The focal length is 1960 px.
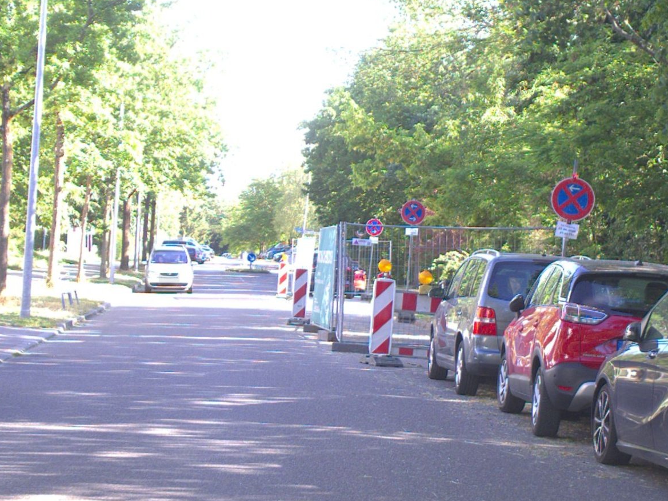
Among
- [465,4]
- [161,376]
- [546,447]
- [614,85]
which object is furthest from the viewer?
[465,4]

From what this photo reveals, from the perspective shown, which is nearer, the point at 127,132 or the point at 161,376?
the point at 161,376

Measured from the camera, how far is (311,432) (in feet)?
53.6

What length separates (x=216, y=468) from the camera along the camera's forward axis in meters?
13.6

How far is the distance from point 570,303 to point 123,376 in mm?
6714

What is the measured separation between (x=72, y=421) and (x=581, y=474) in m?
4.76

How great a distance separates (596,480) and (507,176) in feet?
74.2

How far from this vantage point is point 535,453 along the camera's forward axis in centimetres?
1571

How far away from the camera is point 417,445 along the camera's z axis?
15.7m

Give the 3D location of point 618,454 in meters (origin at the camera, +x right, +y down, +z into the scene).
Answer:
(2.20, 1.57, 15.21)

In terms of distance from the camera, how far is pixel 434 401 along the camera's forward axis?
20561 mm

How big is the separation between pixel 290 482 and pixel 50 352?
14.7 metres

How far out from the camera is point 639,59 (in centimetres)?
3079

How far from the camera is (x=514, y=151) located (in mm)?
35308

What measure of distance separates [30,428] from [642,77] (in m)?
16.0

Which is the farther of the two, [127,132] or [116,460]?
[127,132]

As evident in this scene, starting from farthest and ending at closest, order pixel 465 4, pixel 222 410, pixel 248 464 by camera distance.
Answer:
pixel 465 4
pixel 222 410
pixel 248 464

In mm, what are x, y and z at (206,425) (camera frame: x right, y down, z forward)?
(-1098, 1493, 16733)

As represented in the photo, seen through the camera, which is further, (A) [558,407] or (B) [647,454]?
(A) [558,407]

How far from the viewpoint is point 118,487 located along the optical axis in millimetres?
12434

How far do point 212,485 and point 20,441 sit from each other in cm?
302

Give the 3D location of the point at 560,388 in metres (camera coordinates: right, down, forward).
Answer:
(1.95, 1.18, 16.91)

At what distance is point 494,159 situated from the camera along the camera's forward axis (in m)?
38.4
